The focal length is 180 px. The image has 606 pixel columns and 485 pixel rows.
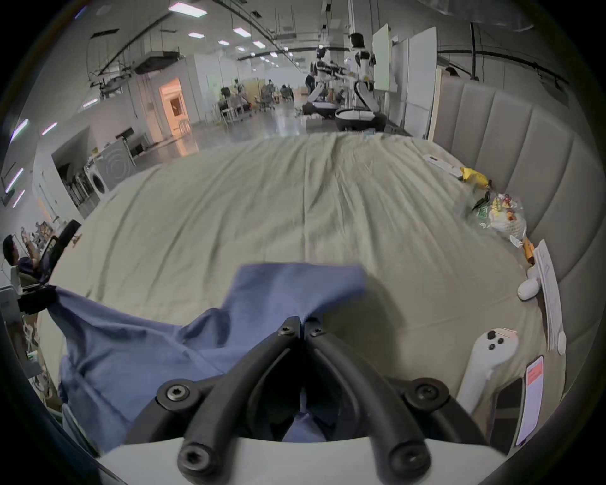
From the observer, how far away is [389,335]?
0.170m

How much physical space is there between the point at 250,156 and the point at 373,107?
2383 mm

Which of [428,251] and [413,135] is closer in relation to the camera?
[428,251]

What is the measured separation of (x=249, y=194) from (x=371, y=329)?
340 mm

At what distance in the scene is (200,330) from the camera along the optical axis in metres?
0.174

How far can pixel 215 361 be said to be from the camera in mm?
146

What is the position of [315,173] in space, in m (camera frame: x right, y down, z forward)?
(0.030, -0.166, 0.407)

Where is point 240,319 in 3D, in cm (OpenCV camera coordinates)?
(-7.0, 8.6, 18.1)

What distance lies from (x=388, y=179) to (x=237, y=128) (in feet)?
14.477

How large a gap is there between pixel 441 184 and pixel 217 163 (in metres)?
0.687

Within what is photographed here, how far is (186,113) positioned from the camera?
437.7cm

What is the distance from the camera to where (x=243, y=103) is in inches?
172.38

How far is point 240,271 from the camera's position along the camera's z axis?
0.754 ft

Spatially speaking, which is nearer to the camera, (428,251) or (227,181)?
(428,251)

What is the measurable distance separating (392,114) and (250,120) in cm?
346.8

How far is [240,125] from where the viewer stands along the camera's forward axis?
3641 millimetres

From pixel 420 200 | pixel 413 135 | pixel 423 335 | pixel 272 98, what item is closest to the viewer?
pixel 423 335

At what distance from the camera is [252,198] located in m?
0.359

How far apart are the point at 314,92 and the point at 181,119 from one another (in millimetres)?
5143

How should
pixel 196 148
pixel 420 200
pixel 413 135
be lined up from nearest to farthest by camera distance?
1. pixel 420 200
2. pixel 413 135
3. pixel 196 148

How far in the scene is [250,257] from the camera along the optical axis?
0.256m

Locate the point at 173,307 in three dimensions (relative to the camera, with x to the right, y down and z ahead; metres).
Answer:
(-0.189, 0.093, 0.205)

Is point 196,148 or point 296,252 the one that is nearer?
point 296,252
